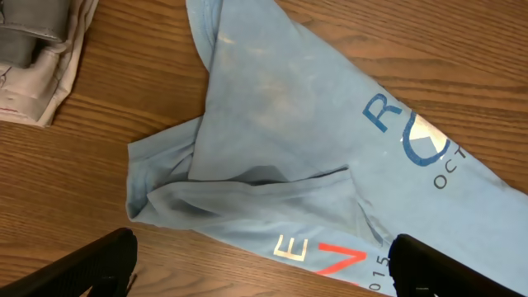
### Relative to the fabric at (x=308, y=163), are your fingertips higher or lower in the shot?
lower

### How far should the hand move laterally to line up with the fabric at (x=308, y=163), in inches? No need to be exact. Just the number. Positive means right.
2

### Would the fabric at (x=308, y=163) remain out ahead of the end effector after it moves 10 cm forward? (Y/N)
Y

